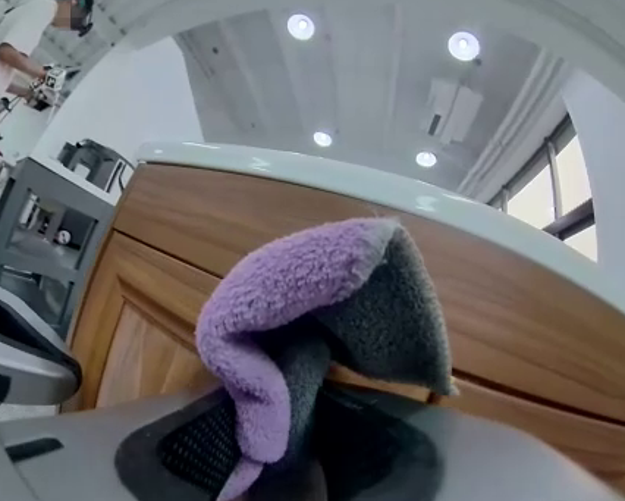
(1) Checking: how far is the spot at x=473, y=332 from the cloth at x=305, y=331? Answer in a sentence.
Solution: I get 8.4 cm.
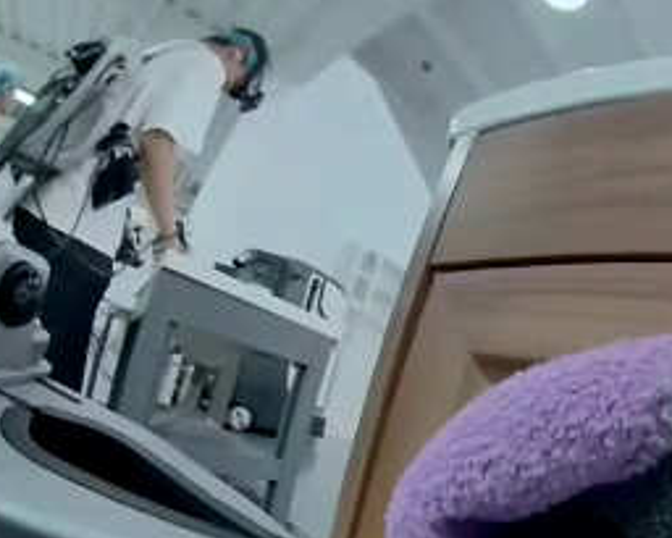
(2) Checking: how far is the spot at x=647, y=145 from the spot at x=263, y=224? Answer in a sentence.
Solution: I get 338.7 cm.
